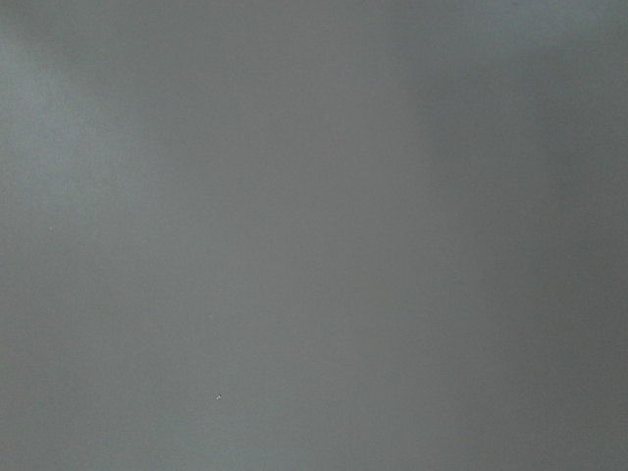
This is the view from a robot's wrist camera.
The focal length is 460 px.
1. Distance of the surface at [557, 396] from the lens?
36.0 cm
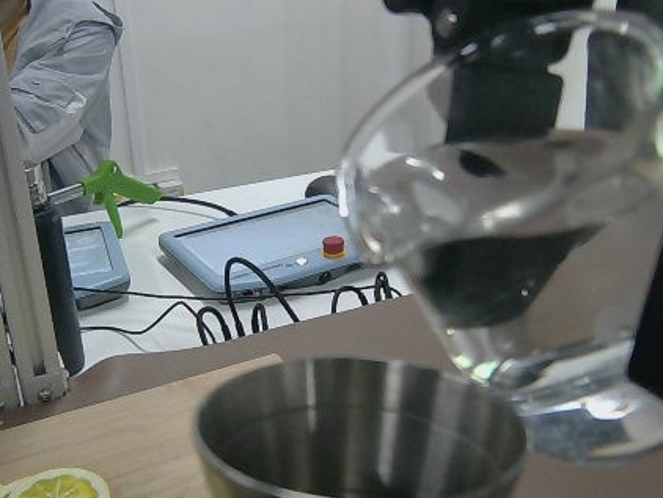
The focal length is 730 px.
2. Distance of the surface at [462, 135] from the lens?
12.9 cm
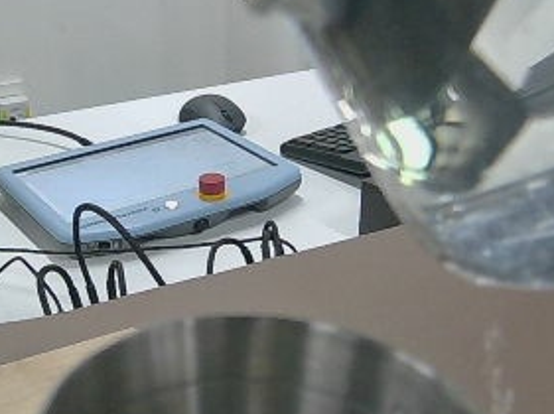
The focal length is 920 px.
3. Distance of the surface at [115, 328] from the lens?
58.9 cm
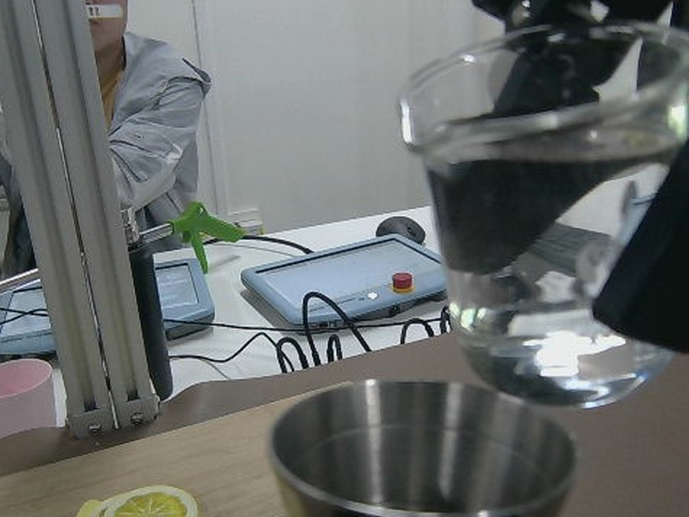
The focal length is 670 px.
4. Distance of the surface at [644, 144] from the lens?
10.2 cm
